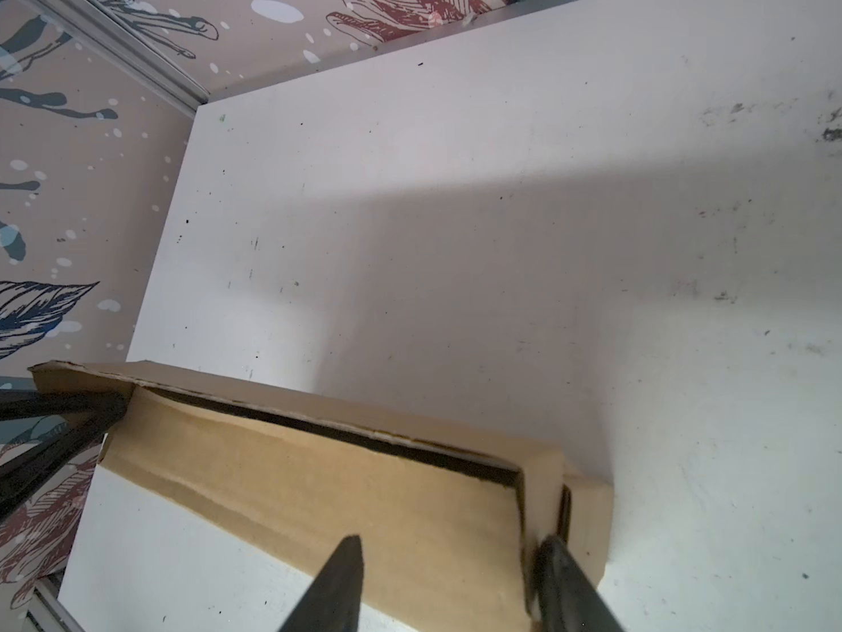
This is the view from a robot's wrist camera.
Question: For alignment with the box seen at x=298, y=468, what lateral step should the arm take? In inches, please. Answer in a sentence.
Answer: To line the gripper up with the box seen at x=298, y=468, it needs to move 2.5 inches to the left.

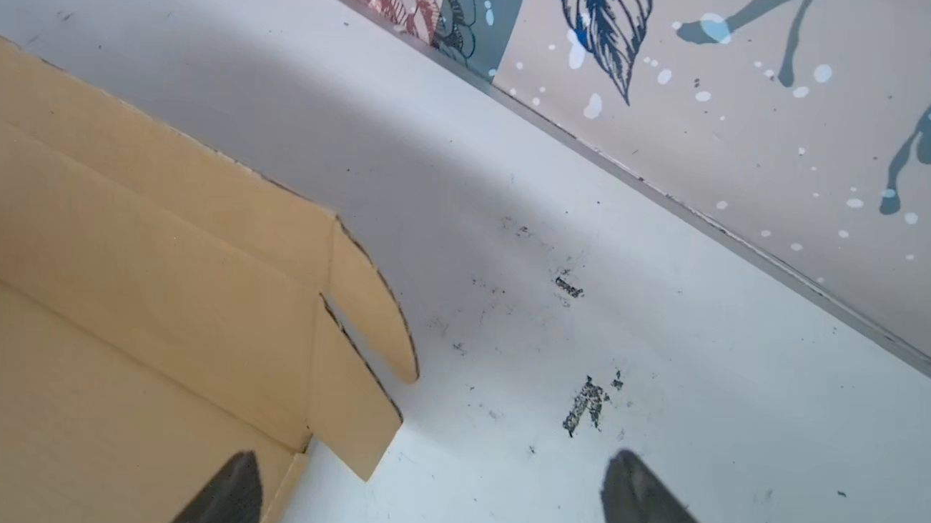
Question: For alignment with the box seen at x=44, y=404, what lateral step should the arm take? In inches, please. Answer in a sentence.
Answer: To line the gripper up with the box seen at x=44, y=404, it needs to move 10.0 inches to the left.

